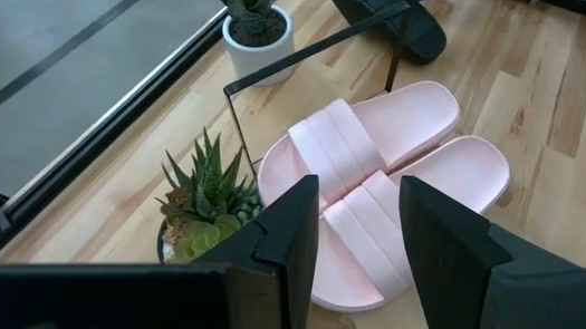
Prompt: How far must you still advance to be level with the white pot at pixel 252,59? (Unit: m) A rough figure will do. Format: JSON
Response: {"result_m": 0.39}

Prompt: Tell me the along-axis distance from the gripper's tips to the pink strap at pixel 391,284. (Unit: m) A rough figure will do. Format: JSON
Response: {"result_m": 0.16}

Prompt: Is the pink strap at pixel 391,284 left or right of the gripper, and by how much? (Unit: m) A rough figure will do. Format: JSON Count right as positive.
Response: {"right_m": 0.04}

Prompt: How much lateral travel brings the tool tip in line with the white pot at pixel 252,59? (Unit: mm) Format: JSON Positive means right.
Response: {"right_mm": -119}

